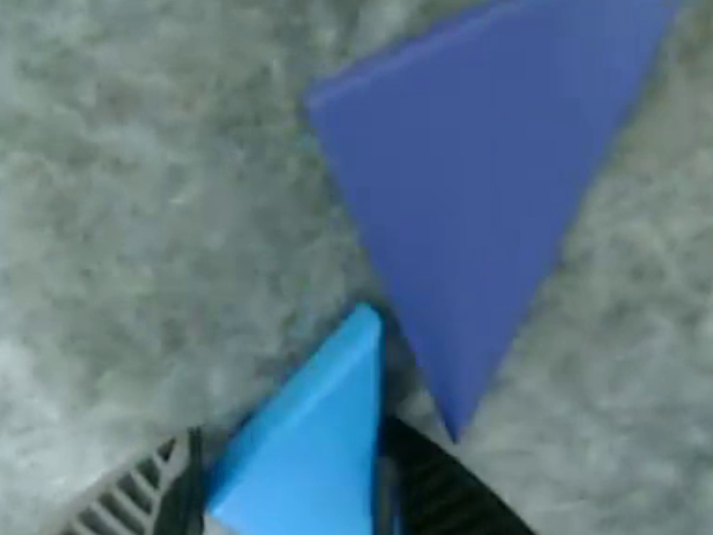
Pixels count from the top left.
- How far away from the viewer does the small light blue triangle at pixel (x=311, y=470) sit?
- ~112 mm
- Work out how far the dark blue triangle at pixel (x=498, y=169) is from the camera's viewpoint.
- ~102 mm
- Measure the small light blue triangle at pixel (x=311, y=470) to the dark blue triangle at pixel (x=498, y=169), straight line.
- ~46 mm
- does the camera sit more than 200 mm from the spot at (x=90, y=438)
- no
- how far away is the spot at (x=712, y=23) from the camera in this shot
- ~102 mm
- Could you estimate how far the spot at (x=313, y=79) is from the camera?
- ~105 mm
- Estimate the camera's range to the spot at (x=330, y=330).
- ~114 mm
